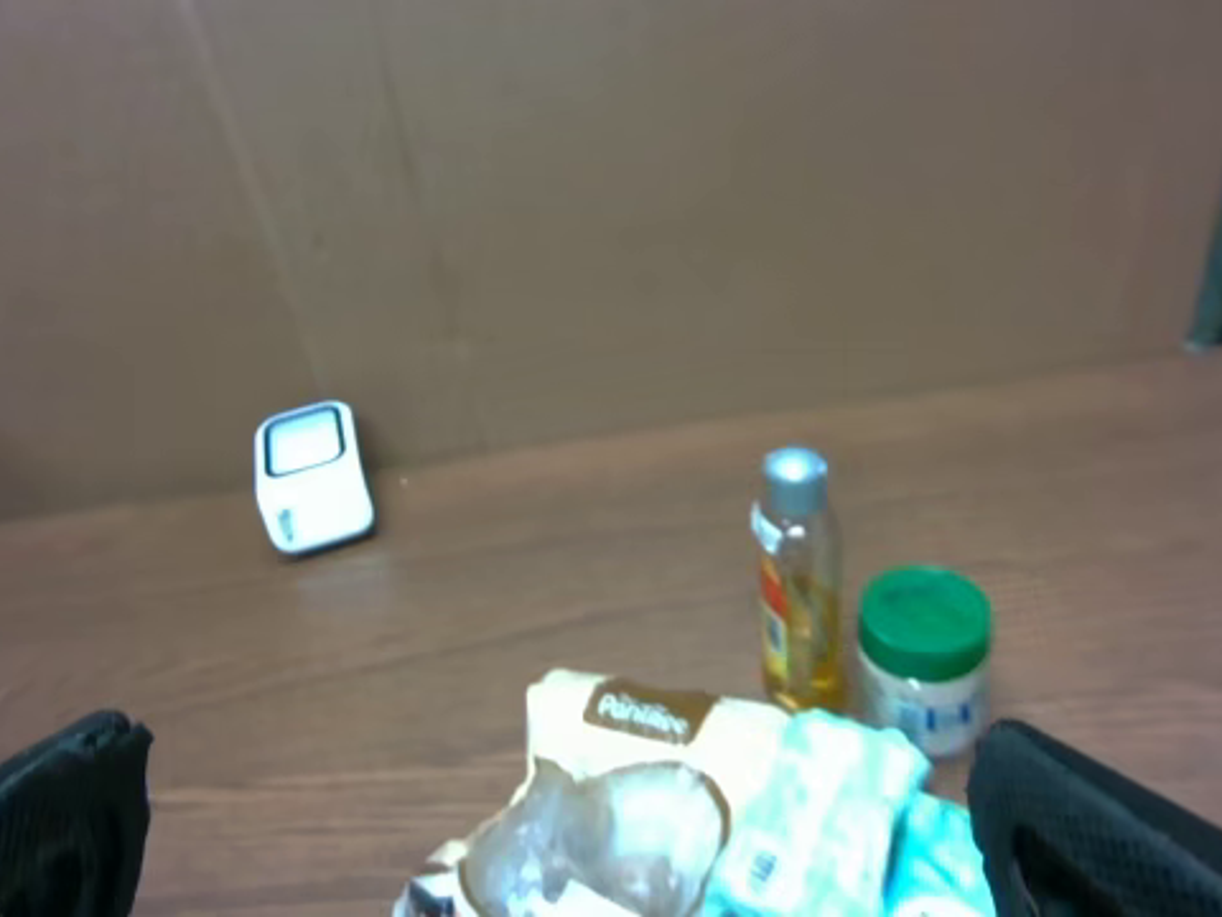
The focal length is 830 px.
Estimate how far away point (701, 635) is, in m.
0.560
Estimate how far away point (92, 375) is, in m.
0.810
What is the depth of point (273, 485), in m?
0.706
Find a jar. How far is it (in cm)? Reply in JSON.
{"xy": [925, 607], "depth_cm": 43.3}
